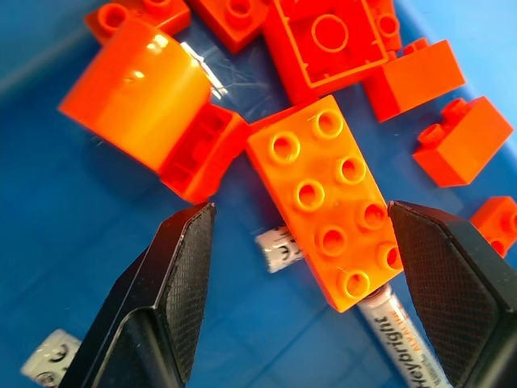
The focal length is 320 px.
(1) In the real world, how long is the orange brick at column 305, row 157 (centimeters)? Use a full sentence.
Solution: Measured along its longest side, the orange brick at column 305, row 157 is about 7 centimeters.
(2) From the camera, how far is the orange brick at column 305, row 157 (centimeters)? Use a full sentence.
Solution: The orange brick at column 305, row 157 is at a depth of 11 centimeters.
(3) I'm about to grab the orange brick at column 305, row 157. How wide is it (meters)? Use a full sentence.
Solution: To fit around the orange brick at column 305, row 157, the fingers should spread 0.03 meters.
